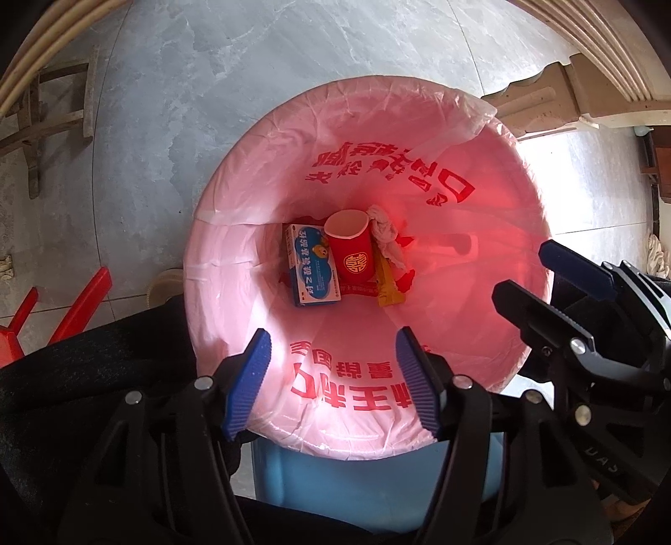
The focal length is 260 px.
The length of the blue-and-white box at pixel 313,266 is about 11.0cm.
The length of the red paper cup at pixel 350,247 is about 10.1cm.
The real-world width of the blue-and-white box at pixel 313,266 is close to 6.1cm.
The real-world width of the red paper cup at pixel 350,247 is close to 5.3cm.
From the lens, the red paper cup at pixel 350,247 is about 32.1cm away.
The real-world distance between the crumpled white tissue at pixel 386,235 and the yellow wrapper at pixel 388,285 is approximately 6.9cm.
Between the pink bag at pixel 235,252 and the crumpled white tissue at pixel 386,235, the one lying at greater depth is the crumpled white tissue.
